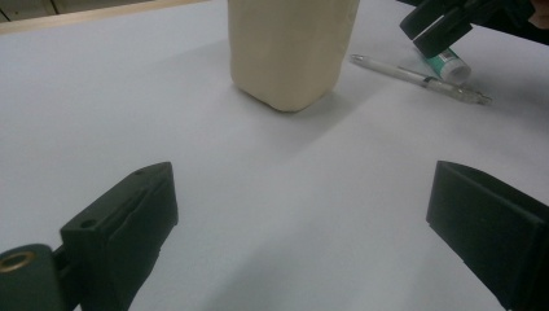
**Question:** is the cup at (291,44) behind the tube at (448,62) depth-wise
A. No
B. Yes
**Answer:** A.

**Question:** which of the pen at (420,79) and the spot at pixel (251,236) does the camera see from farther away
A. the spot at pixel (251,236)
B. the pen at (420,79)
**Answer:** B.

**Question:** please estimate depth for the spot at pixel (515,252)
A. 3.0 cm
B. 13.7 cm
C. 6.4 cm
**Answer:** C.

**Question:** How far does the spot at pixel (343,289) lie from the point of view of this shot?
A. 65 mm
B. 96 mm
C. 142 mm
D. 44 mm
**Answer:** C.

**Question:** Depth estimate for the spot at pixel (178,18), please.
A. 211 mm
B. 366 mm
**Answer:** B.

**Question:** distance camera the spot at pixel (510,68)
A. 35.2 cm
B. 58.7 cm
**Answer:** A.

